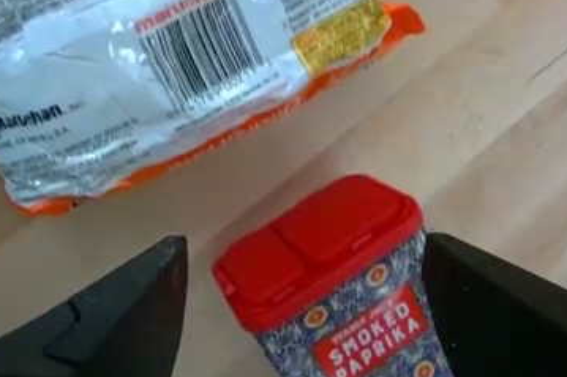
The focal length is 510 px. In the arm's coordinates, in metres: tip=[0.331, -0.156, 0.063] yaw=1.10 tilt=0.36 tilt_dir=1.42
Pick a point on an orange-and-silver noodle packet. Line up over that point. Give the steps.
Orange-and-silver noodle packet: at (131, 19)
Going straight down, the gripper lands at: (218, 171)
Error right in the picture ≈ -0.031 m
Error up in the picture ≈ 0.049 m
Picture right, in the arm's axes = (cos(yaw), sin(yaw)) = (cos(1.10), sin(1.10)) = (0.454, 0.891)
Picture up, in the arm's axes = (-sin(yaw), cos(yaw)) = (-0.891, 0.454)
Move = error right × picture right + error up × picture up = -0.031 × (0.454, 0.891) + 0.049 × (-0.891, 0.454) = (-0.058, -0.005) m
Goal = tip + move = (0.331, -0.156) + (-0.058, -0.005) = (0.273, -0.161) m
Length of the move = √((-0.058)² + (-0.005)²) = 0.058 m
Already lined up (within 0.02 m)? 0.058 ≥ 0.02, so no
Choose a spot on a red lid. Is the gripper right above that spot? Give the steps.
Red lid: at (318, 246)
Going straight down, the gripper lands at: (218, 171)
Error right in the picture ≈ 0.021 m
Error up in the picture ≈ -0.016 m
Picture right, in the arm's axes = (cos(yaw), sin(yaw)) = (cos(1.10), sin(1.10)) = (0.454, 0.891)
Picture up, in the arm's axes = (-sin(yaw), cos(yaw)) = (-0.891, 0.454)
Move = error right × picture right + error up × picture up = 0.021 × (0.454, 0.891) + (-0.016) × (-0.891, 0.454) = (0.024, 0.011) m
Goal = tip + move = (0.331, -0.156) + (0.024, 0.011) = (0.355, -0.145) m
Length of the move = √(0.024² + 0.011²) = 0.026 m
Lined up (within 0.02 m)? 0.026 ≥ 0.02, so no
